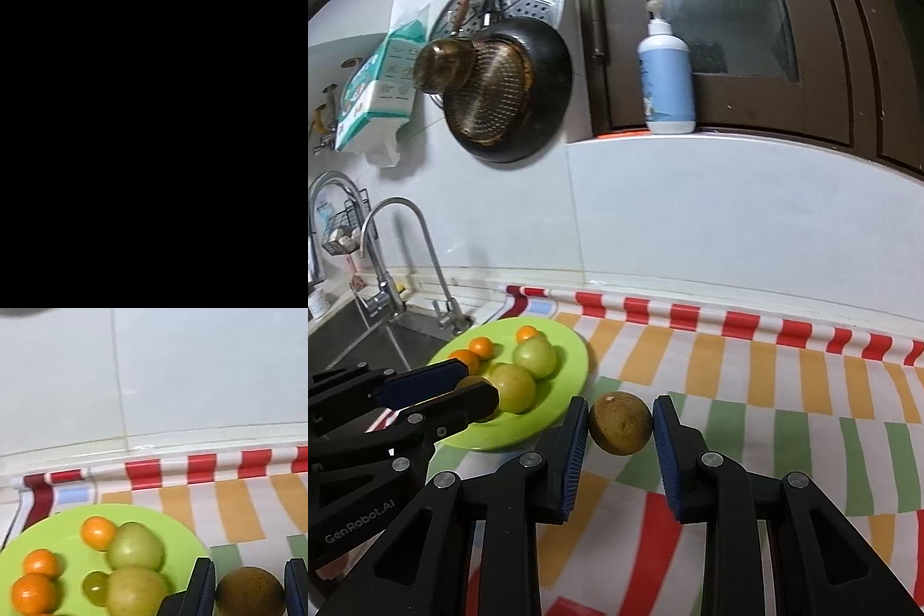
<question>What's the depth of the brownish round fruit at x=250, y=598 in this frame? Roughly is fine.</question>
<answer>about 106 millimeters</answer>
<question>Please tell me the depth of the spot at x=135, y=397 as seen from the camera. Roughly is fine.</question>
<answer>about 373 millimeters</answer>
<question>How far from the camera would you say the spot at x=83, y=591 is? Roughly is fine.</question>
<answer>about 257 millimeters</answer>
<question>In this picture, how far from the camera is the spot at x=225, y=417? Roughly is fine.</question>
<answer>about 383 millimeters</answer>
<question>From this vantage point, how far off is the spot at x=135, y=509? Roughly is fine.</question>
<answer>about 344 millimeters</answer>
<question>Tell me which of the spot at x=171, y=551 and the spot at x=306, y=494 sits nearer to the lens.</question>
<answer>the spot at x=171, y=551</answer>
